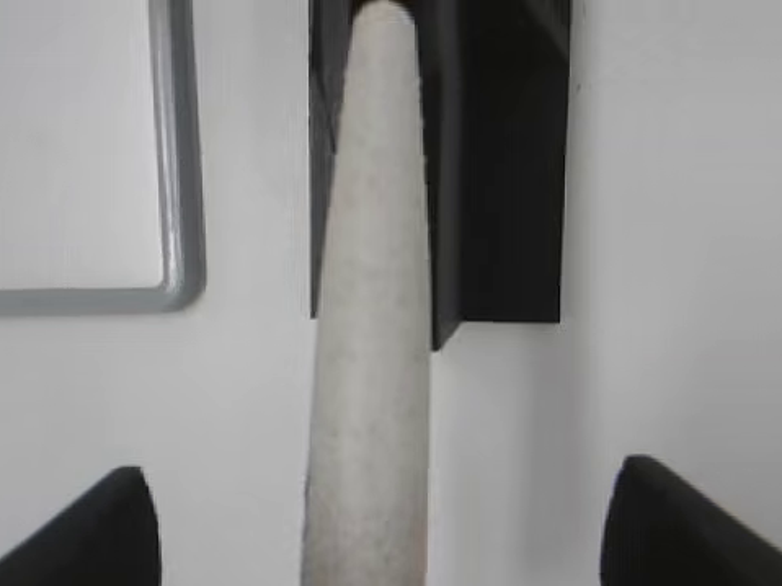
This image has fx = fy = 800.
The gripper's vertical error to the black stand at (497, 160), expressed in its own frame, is 29 mm up.
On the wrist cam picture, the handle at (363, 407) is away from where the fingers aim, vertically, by 22 mm up.
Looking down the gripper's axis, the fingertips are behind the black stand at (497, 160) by 141 mm.
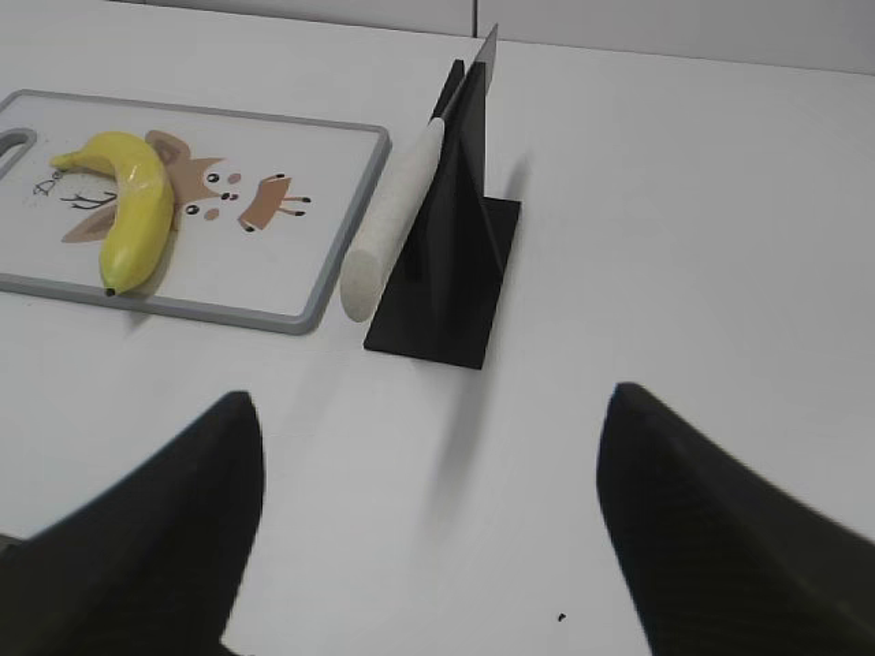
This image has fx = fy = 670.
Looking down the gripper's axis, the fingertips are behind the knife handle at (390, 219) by 184 mm.
